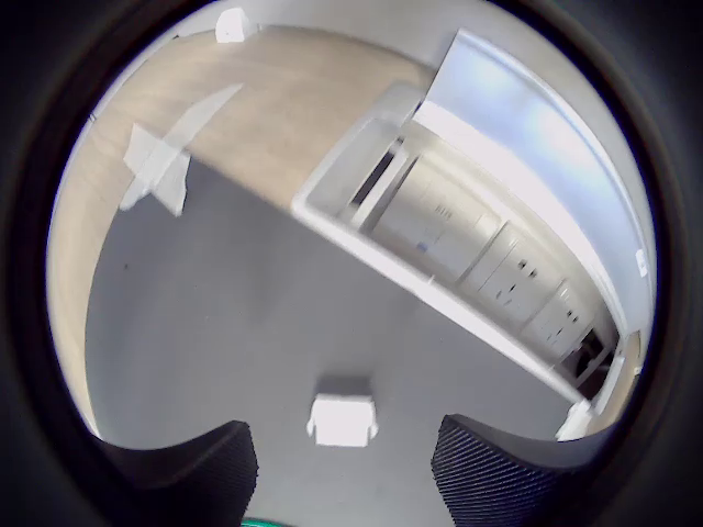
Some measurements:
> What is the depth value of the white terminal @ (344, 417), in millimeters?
Approx. 120 mm
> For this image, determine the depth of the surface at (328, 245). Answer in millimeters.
Approx. 137 mm
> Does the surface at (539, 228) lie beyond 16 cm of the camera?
Yes
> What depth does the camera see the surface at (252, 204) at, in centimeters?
Approx. 13.7 cm
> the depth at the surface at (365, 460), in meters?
Approx. 0.126 m
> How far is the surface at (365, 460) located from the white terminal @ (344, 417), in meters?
Approx. 0.034 m
